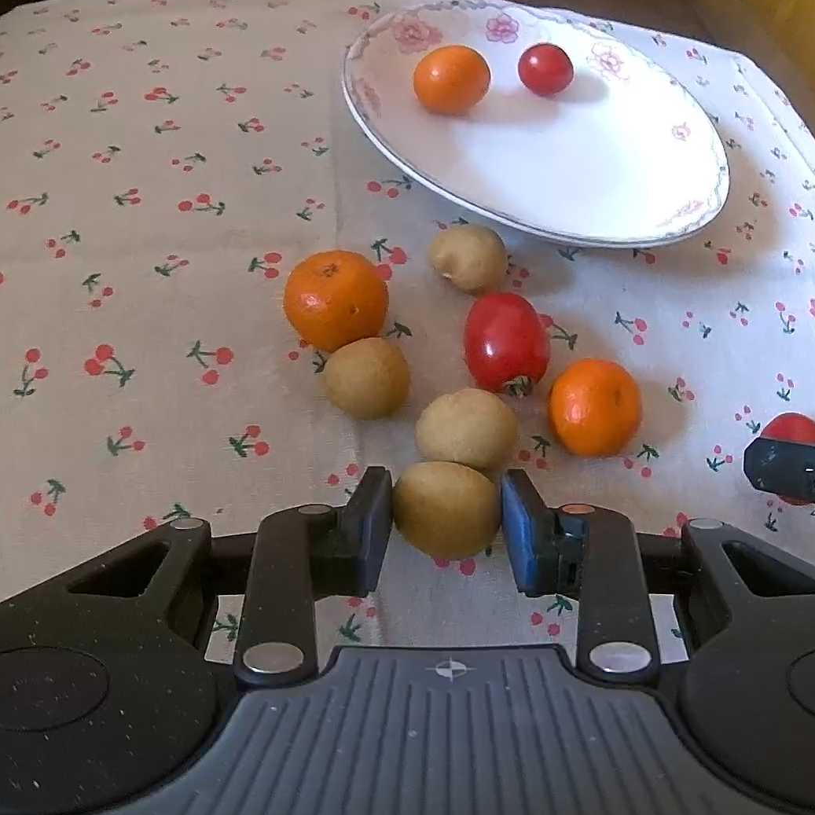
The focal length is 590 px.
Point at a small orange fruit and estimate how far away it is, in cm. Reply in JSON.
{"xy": [335, 297], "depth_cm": 17.9}
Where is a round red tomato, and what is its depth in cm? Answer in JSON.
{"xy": [506, 339], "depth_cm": 19.0}
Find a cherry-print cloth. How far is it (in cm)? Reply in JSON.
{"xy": [65, 357], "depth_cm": 17.2}
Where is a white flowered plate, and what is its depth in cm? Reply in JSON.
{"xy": [619, 159], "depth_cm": 28.0}
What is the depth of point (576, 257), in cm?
24.4
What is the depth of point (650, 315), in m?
0.239
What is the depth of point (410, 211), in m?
0.240
